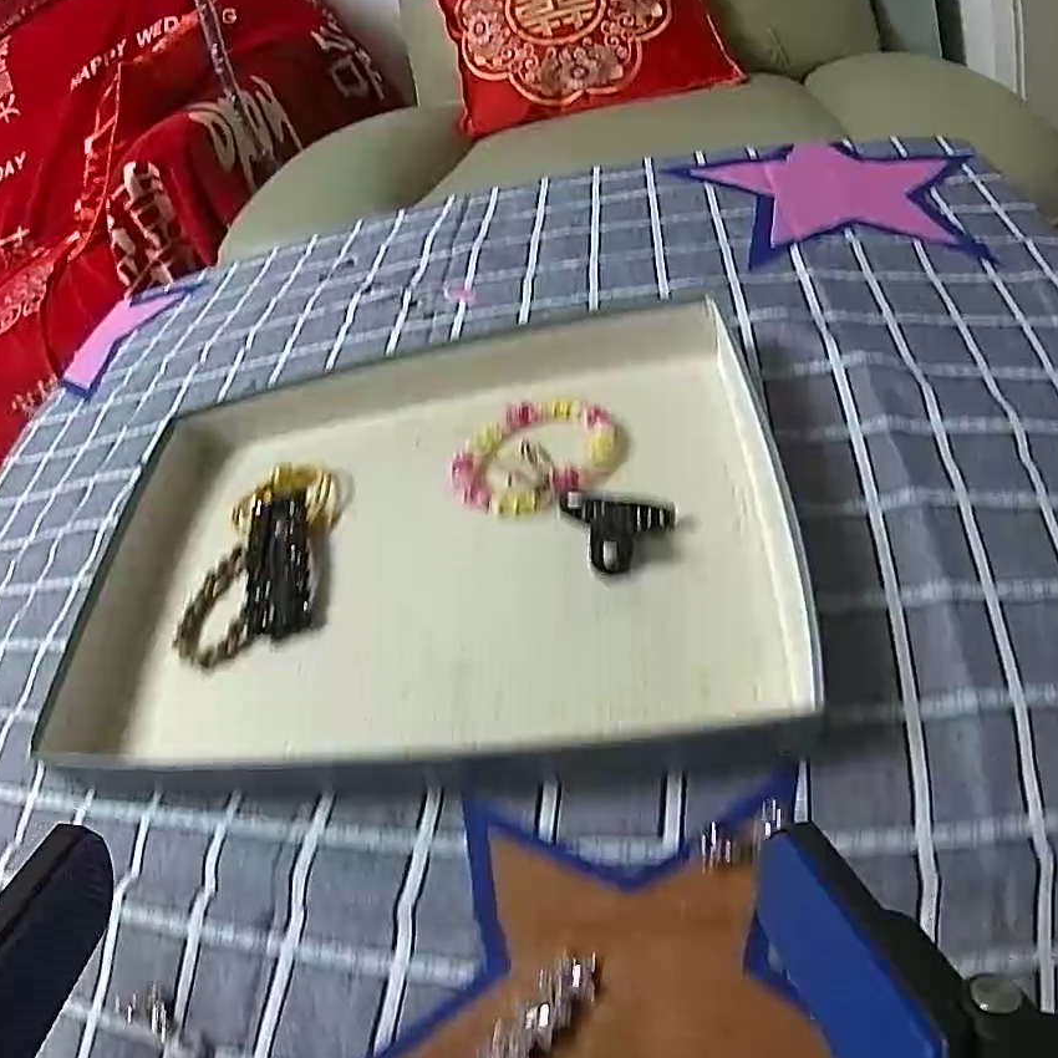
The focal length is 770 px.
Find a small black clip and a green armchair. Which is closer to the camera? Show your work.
Small black clip: pixel (614, 520), depth ≈ 27.2 cm
Green armchair: pixel (794, 65), depth ≈ 81.2 cm
Compare the depths: 27.2 < 81.2
Closer: small black clip
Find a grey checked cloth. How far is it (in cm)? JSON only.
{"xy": [1043, 588], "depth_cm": 20.8}
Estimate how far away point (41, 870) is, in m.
0.091
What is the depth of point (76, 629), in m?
0.317
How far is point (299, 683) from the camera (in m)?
0.294
